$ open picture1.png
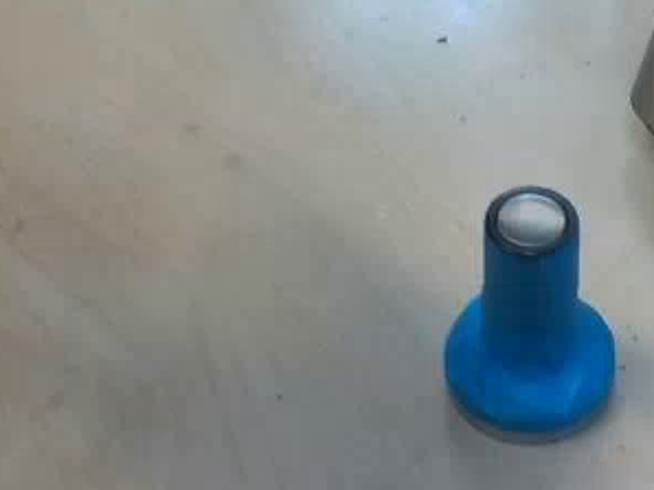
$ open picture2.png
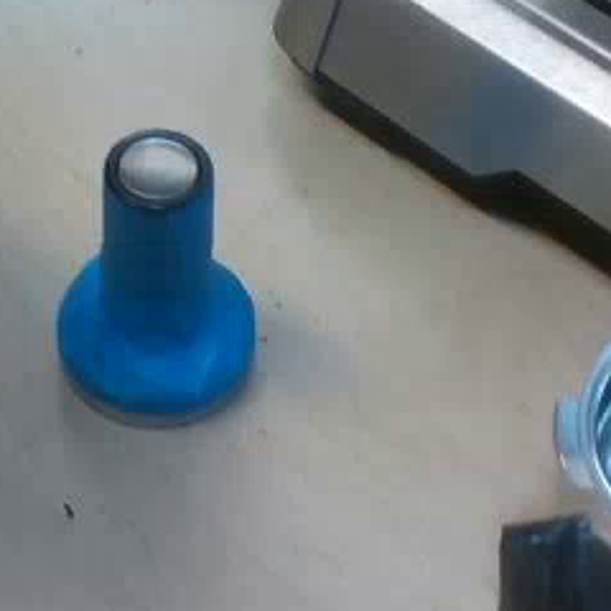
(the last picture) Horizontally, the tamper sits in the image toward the left.
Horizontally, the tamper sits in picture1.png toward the right.
